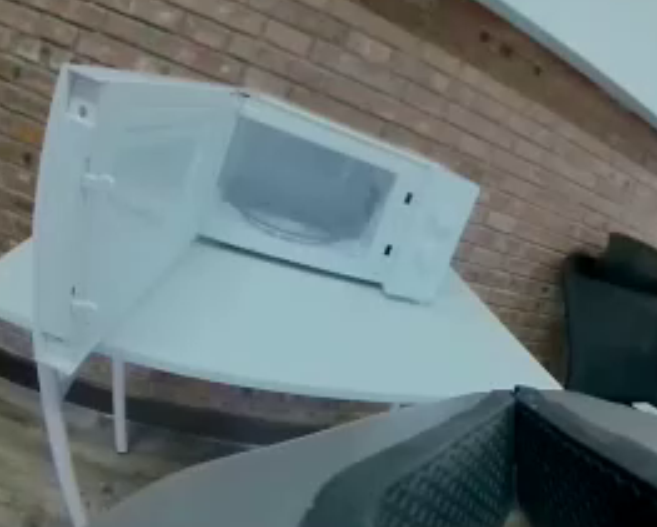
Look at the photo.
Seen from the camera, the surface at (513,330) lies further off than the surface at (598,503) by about 112.7 centimetres.
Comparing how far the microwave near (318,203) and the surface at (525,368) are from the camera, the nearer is the surface at (525,368).
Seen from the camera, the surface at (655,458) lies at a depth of 5.3 centimetres.
